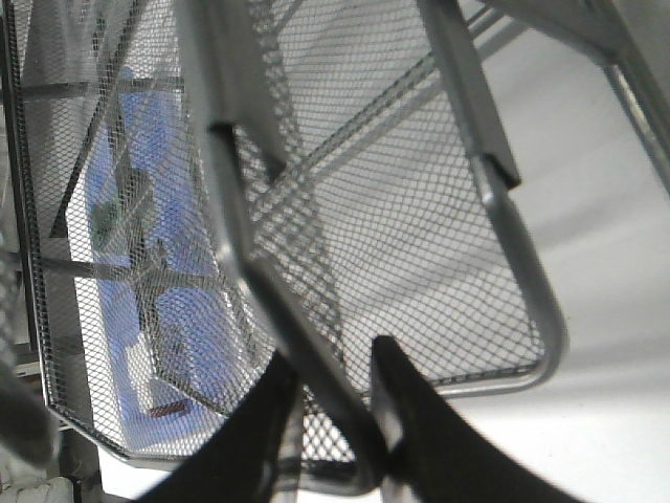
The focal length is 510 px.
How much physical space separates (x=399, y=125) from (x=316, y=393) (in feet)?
0.53

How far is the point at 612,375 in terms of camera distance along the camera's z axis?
16.5 cm

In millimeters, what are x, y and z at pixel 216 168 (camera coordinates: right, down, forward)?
(-16, -10, 70)

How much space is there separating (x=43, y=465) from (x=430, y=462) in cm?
18.3

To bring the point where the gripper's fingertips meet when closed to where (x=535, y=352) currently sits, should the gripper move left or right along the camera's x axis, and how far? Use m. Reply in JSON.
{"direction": "right", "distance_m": 0.049}

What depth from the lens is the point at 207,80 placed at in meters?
0.07

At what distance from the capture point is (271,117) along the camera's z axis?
0.08 m

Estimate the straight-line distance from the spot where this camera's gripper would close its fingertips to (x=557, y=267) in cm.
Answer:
9.7

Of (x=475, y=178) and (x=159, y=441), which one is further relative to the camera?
(x=159, y=441)

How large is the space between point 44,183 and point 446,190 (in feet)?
0.70

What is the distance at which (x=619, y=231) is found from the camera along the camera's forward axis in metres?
0.16

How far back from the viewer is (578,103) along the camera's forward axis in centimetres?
16.7

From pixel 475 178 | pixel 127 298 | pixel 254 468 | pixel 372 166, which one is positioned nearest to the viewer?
pixel 254 468

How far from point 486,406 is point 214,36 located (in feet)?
0.58

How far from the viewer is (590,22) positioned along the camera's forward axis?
14.2cm

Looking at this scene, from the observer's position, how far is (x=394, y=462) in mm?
80

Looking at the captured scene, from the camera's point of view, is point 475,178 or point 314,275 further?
point 314,275

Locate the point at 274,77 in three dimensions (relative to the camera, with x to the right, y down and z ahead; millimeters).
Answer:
(-9, -27, 86)

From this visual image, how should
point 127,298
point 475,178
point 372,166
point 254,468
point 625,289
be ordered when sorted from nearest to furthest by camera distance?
point 254,468 → point 475,178 → point 625,289 → point 372,166 → point 127,298

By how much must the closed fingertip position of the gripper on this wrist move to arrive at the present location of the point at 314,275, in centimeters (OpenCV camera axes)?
(-0.9, -2.0, 4.9)

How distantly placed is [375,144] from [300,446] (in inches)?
6.23

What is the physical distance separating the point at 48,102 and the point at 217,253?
27.2 cm

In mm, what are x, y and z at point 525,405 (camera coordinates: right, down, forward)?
(71, 61, 190)

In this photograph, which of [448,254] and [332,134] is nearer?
[448,254]

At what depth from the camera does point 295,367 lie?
0.08 m

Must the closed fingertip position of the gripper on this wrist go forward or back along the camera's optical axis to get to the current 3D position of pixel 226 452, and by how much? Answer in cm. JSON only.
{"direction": "back", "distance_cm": 4.4}

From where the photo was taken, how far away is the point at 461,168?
0.20 m
